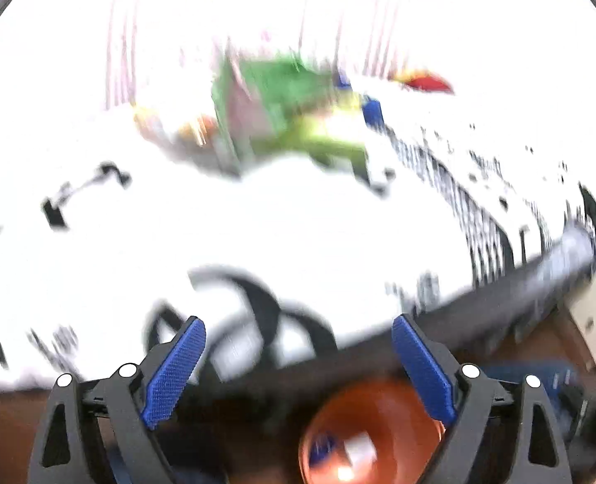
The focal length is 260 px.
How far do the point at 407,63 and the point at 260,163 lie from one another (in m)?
2.742

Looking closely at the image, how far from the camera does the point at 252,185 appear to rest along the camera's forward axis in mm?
188

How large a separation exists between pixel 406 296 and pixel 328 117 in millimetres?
195

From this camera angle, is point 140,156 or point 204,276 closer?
point 204,276

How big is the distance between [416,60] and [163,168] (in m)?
2.861

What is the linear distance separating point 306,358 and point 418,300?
9.5cm

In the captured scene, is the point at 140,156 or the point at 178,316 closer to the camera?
the point at 178,316

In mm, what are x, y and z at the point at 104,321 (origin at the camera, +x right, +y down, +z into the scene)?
(-121, 48, 119)

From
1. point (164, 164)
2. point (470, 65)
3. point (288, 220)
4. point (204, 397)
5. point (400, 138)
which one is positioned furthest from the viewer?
point (470, 65)

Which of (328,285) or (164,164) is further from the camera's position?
(164,164)

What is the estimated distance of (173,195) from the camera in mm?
172

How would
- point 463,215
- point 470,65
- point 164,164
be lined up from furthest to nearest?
point 470,65, point 463,215, point 164,164

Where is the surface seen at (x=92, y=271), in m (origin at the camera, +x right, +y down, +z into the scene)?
(-0.136, 0.018, 0.127)

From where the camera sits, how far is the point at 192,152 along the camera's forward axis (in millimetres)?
222

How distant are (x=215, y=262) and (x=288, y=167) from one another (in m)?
0.110

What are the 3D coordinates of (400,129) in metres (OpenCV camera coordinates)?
(0.194, -0.216, 0.426)

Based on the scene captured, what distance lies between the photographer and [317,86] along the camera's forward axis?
23.5 cm

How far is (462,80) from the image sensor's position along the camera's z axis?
156.2 centimetres

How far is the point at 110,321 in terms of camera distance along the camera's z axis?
0.121 m

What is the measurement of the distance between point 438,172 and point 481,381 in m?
0.305

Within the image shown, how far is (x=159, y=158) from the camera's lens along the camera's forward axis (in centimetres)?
20.9

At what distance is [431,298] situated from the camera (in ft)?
0.585

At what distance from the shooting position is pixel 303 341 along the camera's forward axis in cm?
14.6
